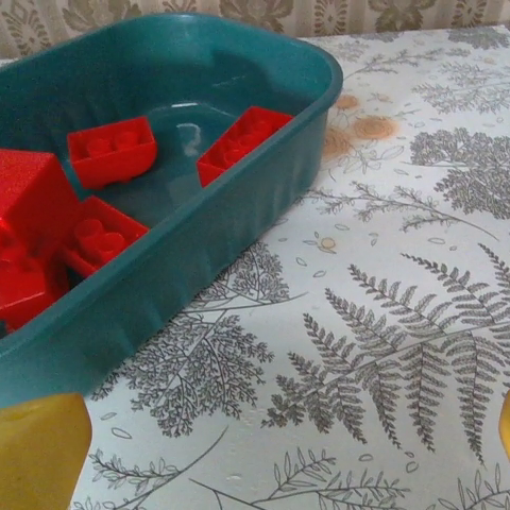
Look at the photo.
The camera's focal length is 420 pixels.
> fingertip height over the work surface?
The drop is 7.3 cm.
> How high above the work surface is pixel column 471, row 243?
Its height is 0.0 cm.
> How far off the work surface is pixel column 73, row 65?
It's 5.6 cm up.
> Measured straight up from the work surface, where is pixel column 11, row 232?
It's 5.8 cm up.
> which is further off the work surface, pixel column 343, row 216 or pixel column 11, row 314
Pixel column 11, row 314 is higher.
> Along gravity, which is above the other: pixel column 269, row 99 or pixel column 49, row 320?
It's pixel column 49, row 320.
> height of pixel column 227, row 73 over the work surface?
It's 3.5 cm up.
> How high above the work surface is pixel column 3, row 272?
Its height is 3.5 cm.
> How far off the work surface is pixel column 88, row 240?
It's 2.5 cm up.
